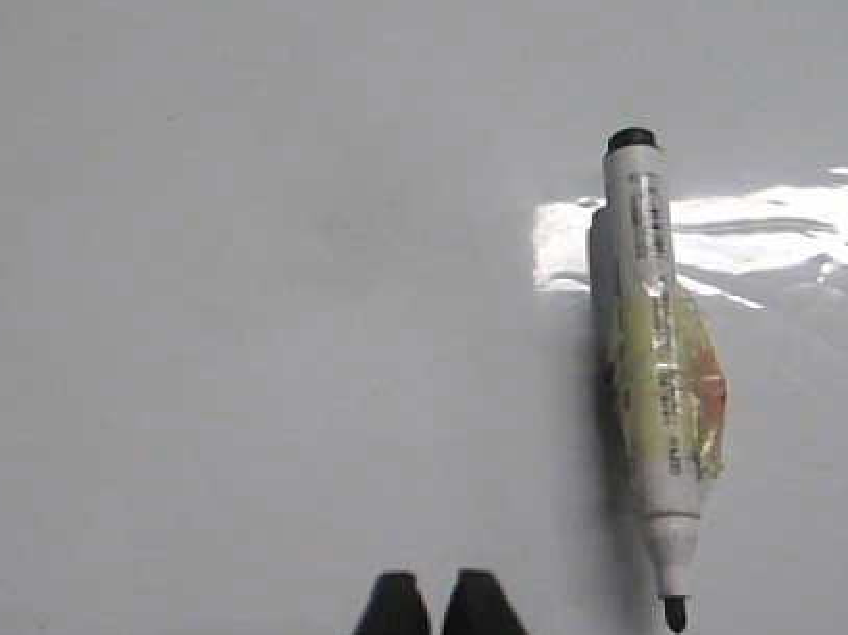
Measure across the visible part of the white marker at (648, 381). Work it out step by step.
Physical span ~ 3.0 cm
Edge pixels: (605, 394), (719, 362)
Span in the image = sqrt((719 - 605)**2 + (394 - 362)**2) = 118 px
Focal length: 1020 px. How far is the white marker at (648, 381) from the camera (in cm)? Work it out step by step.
Distance = focal length * physical span / span in the image = 1020 * 3.0 / 118 = 25.9 cm
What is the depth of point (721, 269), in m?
0.285
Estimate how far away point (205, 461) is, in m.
0.273
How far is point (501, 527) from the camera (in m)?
0.264
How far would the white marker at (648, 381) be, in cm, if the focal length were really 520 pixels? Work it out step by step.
Distance = focal length * physical span / span in the image = 520 * 3.0 / 118 = 13.2 cm
